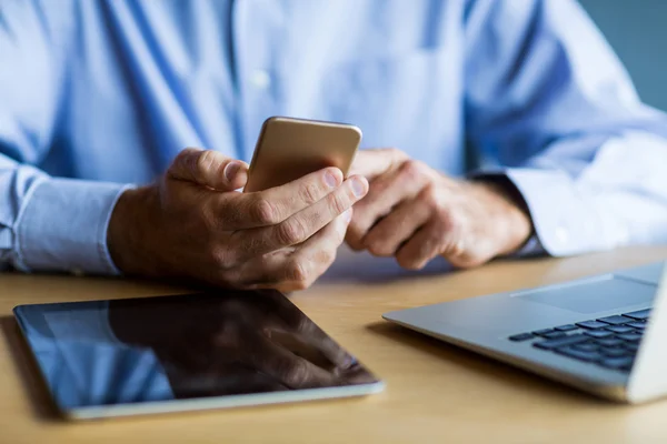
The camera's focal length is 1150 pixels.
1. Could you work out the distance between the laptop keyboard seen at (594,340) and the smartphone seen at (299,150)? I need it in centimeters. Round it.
22 centimeters
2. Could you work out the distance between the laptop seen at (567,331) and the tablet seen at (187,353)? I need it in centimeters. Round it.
21 centimeters
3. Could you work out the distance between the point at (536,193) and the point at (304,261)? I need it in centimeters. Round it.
32 centimeters
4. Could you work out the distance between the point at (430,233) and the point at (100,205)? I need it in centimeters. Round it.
26 centimeters
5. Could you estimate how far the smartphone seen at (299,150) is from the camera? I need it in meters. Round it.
0.73 meters
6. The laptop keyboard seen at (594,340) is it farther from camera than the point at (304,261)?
no
